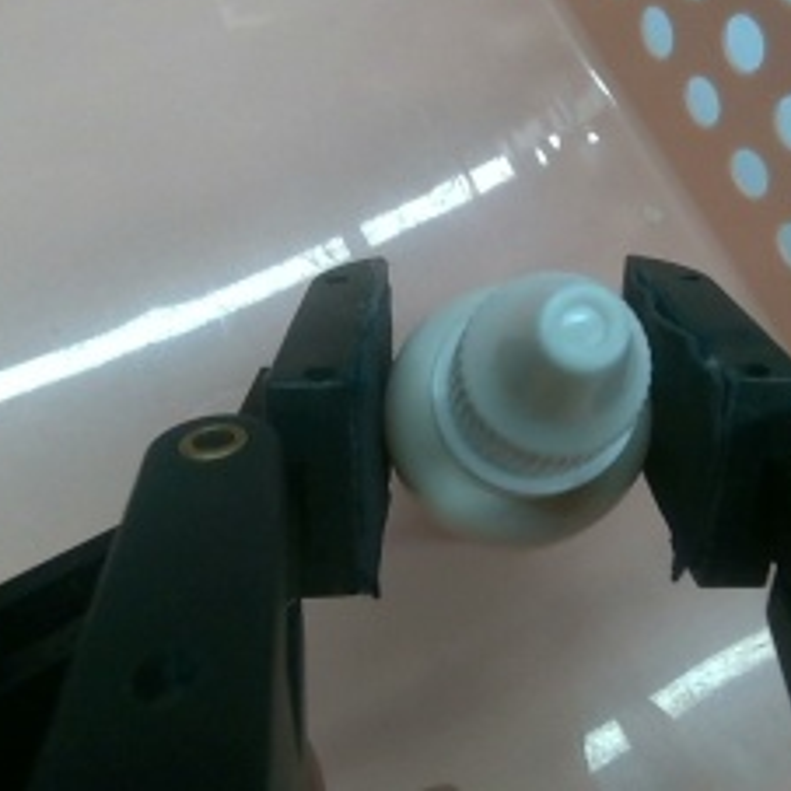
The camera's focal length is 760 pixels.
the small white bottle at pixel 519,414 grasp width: 3 centimetres.
